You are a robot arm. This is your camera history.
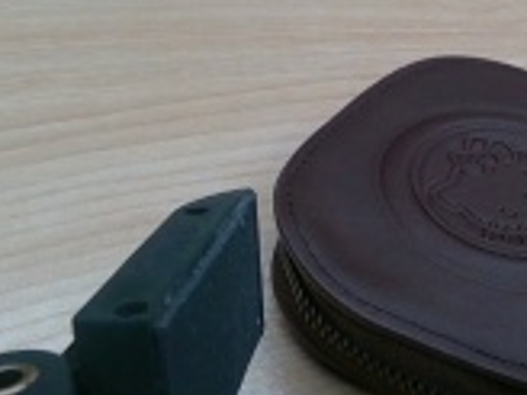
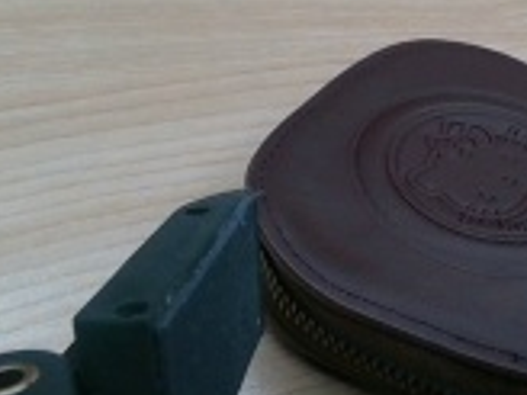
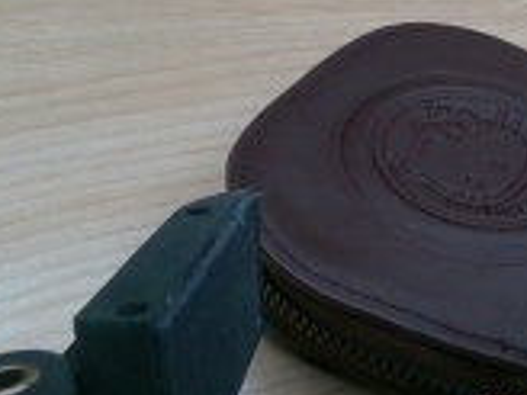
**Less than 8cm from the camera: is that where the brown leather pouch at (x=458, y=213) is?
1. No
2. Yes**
1.

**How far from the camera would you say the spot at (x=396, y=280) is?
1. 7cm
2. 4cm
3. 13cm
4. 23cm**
3.

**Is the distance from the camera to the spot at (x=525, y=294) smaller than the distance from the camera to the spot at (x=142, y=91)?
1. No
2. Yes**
2.

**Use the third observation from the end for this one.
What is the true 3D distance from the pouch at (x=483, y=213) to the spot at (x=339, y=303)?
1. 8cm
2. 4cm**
2.

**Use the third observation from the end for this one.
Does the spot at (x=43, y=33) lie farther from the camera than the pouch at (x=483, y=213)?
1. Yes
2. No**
1.

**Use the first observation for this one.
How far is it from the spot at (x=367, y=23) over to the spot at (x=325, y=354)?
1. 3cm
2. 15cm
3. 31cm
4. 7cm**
2.

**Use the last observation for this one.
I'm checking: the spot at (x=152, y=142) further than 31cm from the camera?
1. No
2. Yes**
1.

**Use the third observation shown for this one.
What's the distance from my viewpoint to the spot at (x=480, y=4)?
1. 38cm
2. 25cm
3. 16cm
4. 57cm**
2.

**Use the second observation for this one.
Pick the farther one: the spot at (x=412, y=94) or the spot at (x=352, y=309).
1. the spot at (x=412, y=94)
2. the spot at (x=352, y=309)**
1.

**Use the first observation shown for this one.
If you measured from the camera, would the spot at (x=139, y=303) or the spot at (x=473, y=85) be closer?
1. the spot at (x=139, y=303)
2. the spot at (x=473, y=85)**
1.

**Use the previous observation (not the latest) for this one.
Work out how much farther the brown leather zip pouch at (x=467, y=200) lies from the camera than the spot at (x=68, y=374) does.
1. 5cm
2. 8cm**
2.

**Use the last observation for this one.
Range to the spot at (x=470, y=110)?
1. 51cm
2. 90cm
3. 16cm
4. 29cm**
3.

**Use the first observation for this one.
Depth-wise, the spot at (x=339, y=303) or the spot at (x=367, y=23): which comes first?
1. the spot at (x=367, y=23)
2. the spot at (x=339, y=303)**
2.

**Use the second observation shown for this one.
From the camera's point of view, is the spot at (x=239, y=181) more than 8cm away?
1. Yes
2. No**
1.

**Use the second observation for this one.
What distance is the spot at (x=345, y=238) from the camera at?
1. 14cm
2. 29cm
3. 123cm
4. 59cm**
1.

